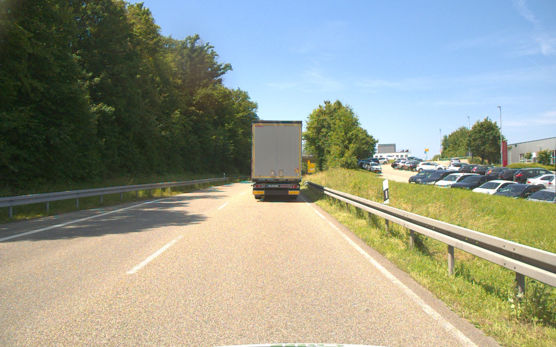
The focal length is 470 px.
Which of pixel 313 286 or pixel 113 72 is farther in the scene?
pixel 113 72

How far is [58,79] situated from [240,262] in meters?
21.0

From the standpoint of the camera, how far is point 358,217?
15.0 m

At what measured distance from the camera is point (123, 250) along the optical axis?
902cm

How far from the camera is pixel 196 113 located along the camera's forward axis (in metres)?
64.2

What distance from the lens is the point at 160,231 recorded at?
466 inches

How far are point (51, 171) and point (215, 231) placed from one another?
1672 centimetres

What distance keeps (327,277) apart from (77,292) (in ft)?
11.1

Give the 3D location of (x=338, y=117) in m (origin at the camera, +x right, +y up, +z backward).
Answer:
(7.92, 7.15, -65.60)

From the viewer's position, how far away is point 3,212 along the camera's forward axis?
17984 millimetres

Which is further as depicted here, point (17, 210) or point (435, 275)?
point (17, 210)

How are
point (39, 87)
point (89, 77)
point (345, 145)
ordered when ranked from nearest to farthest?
point (39, 87)
point (89, 77)
point (345, 145)

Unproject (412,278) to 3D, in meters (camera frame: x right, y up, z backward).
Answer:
(1.92, -1.52, -6.90)

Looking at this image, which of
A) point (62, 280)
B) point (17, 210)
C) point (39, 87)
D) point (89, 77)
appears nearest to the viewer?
point (62, 280)

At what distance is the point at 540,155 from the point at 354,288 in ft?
255

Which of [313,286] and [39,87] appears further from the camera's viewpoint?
[39,87]

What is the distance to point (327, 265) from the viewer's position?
25.5 ft

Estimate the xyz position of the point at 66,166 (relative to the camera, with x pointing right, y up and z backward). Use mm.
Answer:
(-12315, 204, -26683)

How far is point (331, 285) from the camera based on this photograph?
637 centimetres

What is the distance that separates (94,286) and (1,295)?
3.54ft

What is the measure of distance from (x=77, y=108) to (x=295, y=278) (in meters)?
21.5

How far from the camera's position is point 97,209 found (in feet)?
65.0

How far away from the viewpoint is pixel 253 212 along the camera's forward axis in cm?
1730
